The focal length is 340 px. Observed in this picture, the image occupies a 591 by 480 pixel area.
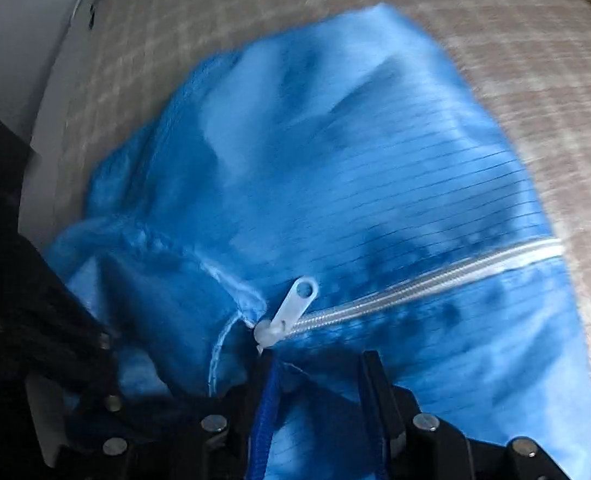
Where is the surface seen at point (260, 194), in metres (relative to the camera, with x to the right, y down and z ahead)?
(-0.014, -0.018, 0.130)

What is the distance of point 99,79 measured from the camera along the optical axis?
0.264 metres

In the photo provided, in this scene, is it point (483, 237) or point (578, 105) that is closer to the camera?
point (483, 237)

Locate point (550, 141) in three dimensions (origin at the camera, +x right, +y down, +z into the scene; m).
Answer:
(0.140, -0.060, 0.141)

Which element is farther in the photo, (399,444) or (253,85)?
(253,85)

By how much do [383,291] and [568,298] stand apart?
74 millimetres

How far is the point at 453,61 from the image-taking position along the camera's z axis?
6.69 inches

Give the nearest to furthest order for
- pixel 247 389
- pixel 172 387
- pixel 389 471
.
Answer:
pixel 389 471 < pixel 247 389 < pixel 172 387

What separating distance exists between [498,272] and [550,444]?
0.071 m

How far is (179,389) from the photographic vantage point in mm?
117

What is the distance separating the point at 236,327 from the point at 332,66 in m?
0.119

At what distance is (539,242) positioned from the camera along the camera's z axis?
9.7cm

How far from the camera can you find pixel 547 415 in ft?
0.270

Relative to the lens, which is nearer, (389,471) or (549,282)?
(389,471)

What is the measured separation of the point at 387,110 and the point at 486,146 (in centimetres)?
4.2

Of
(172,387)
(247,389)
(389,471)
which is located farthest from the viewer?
(172,387)

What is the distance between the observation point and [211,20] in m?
0.240

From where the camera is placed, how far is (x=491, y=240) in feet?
0.334

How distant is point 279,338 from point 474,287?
7.1 cm

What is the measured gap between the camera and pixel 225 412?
0.080 meters

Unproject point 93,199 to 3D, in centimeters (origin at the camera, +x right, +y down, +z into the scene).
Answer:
(-13.3, -3.0, 19.2)

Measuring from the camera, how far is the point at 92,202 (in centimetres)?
19.1

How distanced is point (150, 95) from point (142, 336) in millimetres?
190
